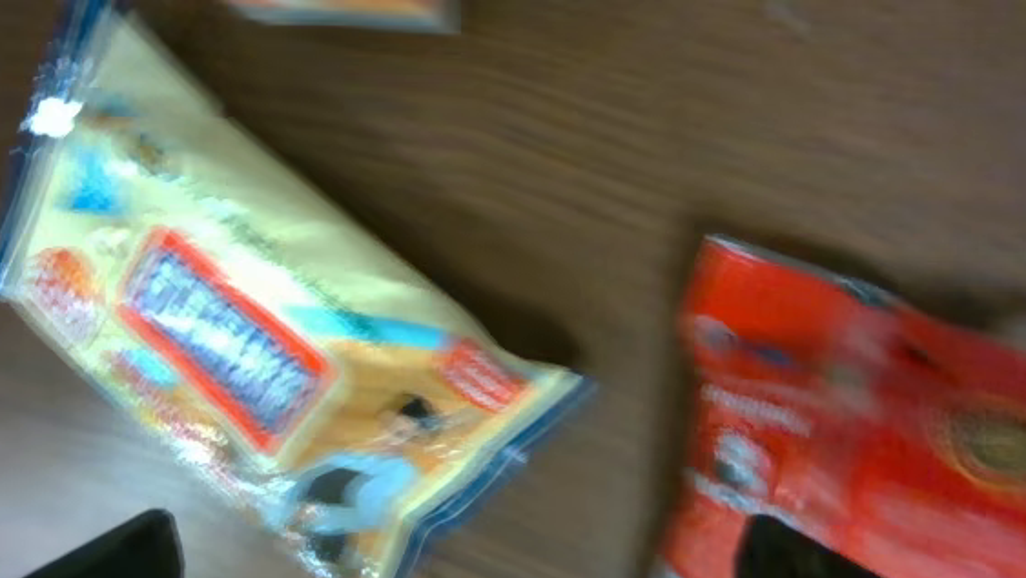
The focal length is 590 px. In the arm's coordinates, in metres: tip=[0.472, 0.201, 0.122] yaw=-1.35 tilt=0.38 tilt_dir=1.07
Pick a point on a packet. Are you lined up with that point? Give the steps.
Packet: at (868, 440)
Where the gripper would land: (549, 381)
Gap right in the picture ≈ 0.086 m
Gap up in the picture ≈ -0.004 m
Picture right, in the arm's axes = (cos(yaw), sin(yaw)) = (cos(-1.35), sin(-1.35)) = (0.219, -0.976)
Picture up, in the arm's axes = (-sin(yaw), cos(yaw)) = (0.976, 0.219)
Move = gap right * picture right + gap up * picture up = 0.086 * (0.219, -0.976) + (-0.004) * (0.976, 0.219) = (0.015, -0.085) m
New position = tip + move = (0.472, 0.201) + (0.015, -0.085) = (0.487, 0.116) m
Distance to move = sqrt(0.015^2 + (-0.085)^2) = 0.086 m
Lined up (within 0.02 m)? 0.086 >= 0.02, so no
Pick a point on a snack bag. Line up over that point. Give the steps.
Snack bag: at (318, 380)
Where the gripper would land: (549, 381)
Gap right in the picture ≈ -0.078 m
Gap up in the picture ≈ -0.003 m
Picture right, in the arm's axes = (cos(yaw), sin(yaw)) = (cos(-1.35), sin(-1.35)) = (0.219, -0.976)
Picture up, in the arm's axes = (-sin(yaw), cos(yaw)) = (0.976, 0.219)
Move = gap right * picture right + gap up * picture up = -0.078 * (0.219, -0.976) + (-0.003) * (0.976, 0.219) = (-0.020, 0.075) m
New position = tip + move = (0.472, 0.201) + (-0.020, 0.075) = (0.452, 0.276) m
Distance to move = sqrt((-0.020)^2 + 0.075^2) = 0.078 m
Lined up before the move (within 0.02 m)? 0.078 >= 0.02, so no
